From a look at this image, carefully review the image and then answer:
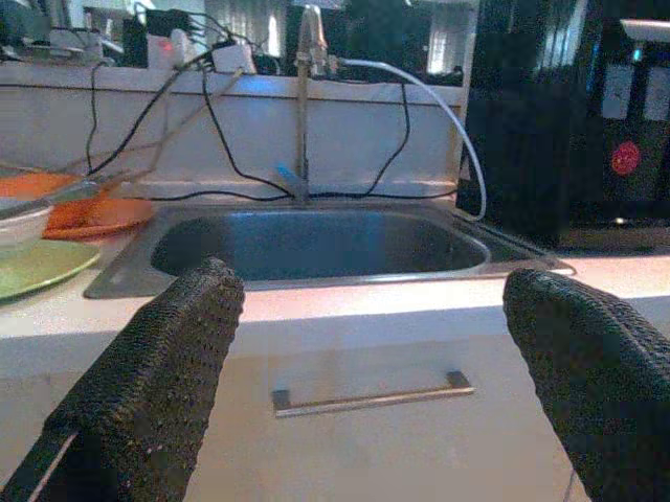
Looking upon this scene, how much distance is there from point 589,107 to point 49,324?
0.667 m

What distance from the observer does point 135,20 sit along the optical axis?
76.1cm

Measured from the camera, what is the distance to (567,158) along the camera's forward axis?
1.802 feet

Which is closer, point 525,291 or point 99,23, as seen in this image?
point 525,291

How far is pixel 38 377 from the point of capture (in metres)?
0.338

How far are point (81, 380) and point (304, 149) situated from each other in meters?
0.782

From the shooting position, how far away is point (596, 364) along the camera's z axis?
6.9cm

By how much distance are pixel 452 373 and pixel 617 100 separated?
435mm

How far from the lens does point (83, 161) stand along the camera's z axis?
753mm

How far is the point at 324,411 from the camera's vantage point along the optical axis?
1.296 feet

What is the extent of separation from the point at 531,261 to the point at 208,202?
0.577 meters

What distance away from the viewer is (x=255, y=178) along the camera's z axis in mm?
837

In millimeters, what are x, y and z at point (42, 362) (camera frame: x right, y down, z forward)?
(-235, 88, 337)

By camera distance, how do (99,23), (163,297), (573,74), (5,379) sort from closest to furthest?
(163,297), (5,379), (573,74), (99,23)

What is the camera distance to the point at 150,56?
77.0 cm

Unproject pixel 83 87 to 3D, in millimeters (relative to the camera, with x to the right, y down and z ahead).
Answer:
(-431, -279, 714)

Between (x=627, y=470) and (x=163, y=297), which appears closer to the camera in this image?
(x=627, y=470)

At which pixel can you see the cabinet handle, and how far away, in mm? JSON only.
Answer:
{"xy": [371, 397], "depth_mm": 410}

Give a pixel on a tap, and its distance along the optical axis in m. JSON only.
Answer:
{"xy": [305, 63], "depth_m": 0.622}
